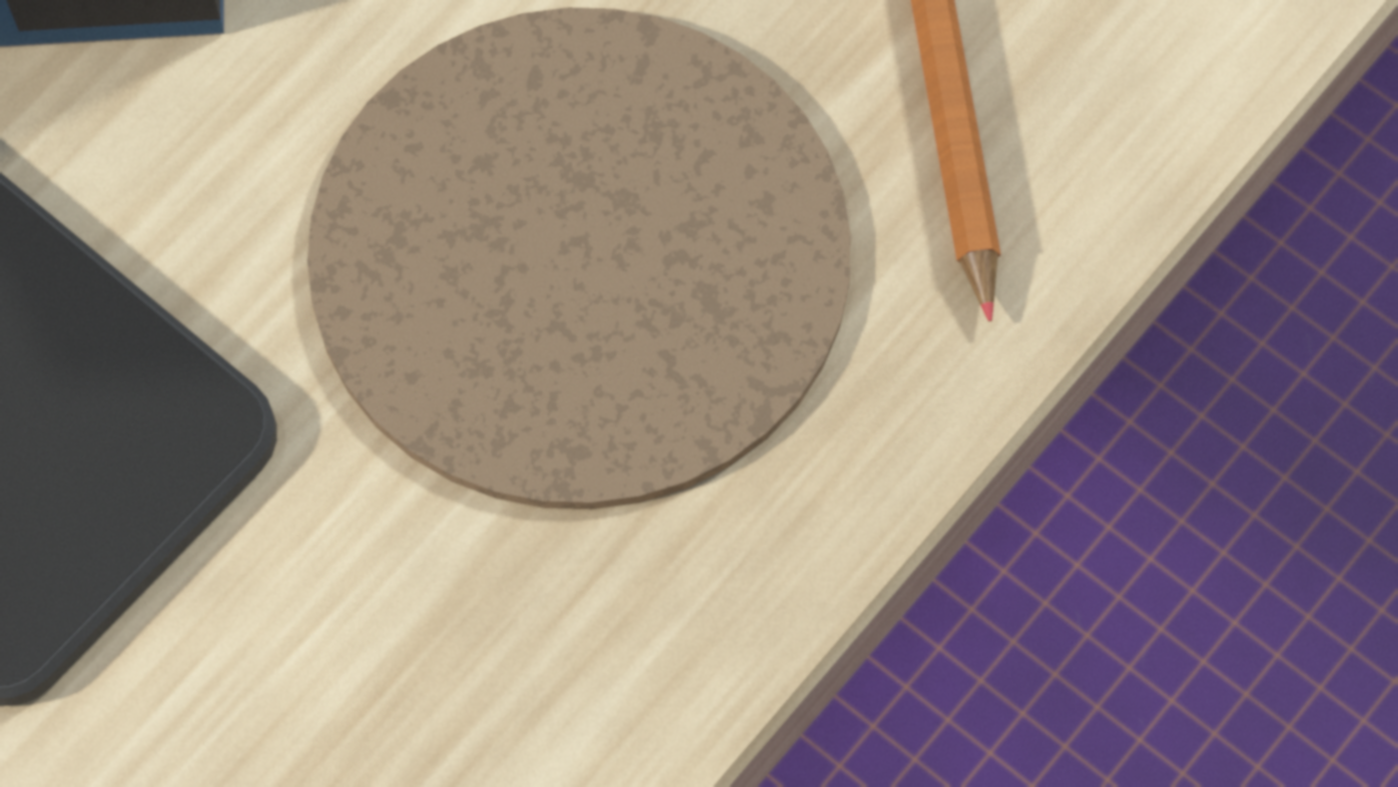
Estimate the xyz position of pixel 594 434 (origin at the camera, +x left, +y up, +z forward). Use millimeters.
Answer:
(20, -8, 601)

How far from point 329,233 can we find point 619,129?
0.197 feet

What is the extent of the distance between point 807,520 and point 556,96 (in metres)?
0.10

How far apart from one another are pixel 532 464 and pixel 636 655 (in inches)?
1.62

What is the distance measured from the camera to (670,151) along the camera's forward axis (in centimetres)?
62.3

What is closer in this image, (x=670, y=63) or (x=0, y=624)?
(x=0, y=624)

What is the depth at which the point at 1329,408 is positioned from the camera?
1.52 metres

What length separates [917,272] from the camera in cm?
61.8

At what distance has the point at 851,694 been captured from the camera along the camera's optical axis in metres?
1.47

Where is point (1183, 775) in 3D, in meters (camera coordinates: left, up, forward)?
(-0.220, -0.174, 1.451)

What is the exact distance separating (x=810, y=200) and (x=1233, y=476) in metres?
0.92

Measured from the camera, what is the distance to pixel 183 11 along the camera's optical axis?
62.6cm

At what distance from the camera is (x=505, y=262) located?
0.61 metres

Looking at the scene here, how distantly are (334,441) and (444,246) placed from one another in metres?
0.04

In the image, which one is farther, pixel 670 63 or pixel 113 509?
pixel 670 63

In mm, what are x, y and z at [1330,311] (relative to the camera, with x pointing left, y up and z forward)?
(-304, 40, 1537)

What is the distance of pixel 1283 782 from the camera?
1450 mm

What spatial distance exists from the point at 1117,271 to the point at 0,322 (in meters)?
0.21

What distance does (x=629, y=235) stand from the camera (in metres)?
0.62

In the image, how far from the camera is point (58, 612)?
1.912 ft
